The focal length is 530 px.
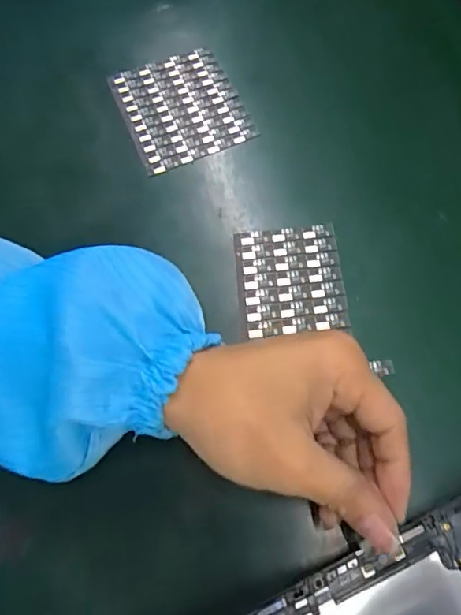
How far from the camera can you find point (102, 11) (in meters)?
0.435

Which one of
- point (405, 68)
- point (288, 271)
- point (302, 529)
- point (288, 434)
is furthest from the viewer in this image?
point (405, 68)

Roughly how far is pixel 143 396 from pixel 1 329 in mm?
74

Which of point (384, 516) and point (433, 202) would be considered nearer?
point (384, 516)

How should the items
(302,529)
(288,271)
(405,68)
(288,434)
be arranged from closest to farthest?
(288,434)
(302,529)
(288,271)
(405,68)

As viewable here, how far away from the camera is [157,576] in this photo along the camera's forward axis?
289 mm

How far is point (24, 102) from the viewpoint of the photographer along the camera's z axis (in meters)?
0.412

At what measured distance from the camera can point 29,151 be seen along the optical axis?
0.383 metres

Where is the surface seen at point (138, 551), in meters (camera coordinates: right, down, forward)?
(-0.043, 0.117, 0.295)

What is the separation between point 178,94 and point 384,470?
294 millimetres

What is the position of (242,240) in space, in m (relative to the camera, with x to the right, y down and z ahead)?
(0.008, -0.044, 0.340)

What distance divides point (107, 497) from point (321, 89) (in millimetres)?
301

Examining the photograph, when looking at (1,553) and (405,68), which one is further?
(405,68)

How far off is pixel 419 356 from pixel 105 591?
0.653 ft

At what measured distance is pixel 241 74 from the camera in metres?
0.390

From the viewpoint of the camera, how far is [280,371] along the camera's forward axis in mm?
231

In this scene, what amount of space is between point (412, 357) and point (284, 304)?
3.25 inches

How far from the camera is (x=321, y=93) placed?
0.378 m

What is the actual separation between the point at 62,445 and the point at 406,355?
18.7 centimetres

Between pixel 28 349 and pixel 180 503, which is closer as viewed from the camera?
pixel 28 349

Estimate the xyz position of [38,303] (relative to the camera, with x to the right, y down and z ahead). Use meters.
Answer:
(-0.083, -0.004, 0.249)

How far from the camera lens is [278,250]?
33.5 centimetres

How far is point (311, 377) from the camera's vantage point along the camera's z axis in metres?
0.229
